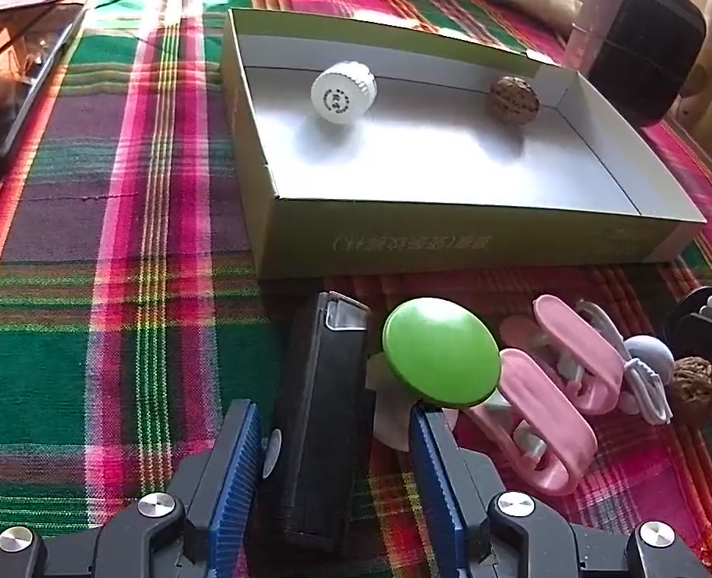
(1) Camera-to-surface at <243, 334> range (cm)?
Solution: It's 14.2 centimeters away.
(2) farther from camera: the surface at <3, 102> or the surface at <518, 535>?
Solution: It would be the surface at <3, 102>.
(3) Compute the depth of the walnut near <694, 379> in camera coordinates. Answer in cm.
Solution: The depth is 16.0 centimeters.
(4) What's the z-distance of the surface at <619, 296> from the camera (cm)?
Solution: The camera is 20.7 centimeters from the surface at <619, 296>.
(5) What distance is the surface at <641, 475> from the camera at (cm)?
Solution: The surface at <641, 475> sits about 15.0 centimeters away.
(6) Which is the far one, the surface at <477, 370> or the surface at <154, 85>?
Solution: That's the surface at <154, 85>.
